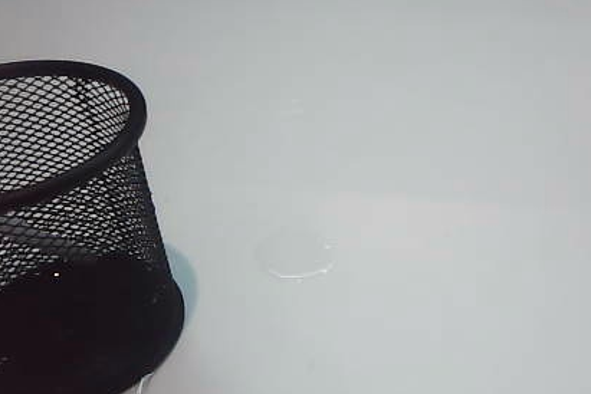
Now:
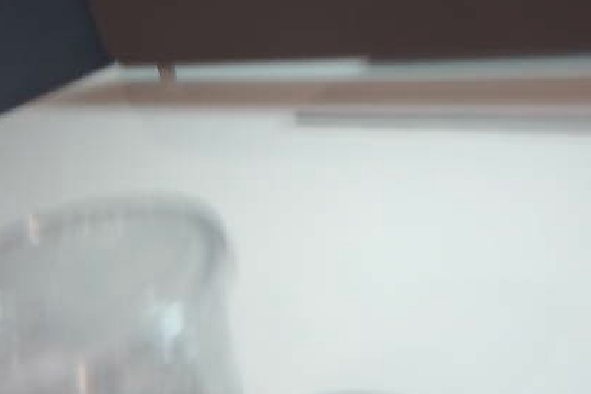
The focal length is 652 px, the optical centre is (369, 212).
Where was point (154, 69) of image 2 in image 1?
out of view
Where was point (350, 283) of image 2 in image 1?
out of view
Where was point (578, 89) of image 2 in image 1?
out of view
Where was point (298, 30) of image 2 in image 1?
out of view
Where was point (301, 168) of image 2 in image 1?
out of view
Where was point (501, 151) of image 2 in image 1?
out of view
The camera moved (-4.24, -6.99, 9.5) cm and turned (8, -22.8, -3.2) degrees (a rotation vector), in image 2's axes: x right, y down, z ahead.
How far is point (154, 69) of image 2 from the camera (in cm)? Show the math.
In image 1: out of view, so can't triangulate
Depth by eye ≈ 99.1 cm
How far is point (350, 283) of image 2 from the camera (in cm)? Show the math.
In image 1: out of view, so can't triangulate
Depth by eye ≈ 41.9 cm
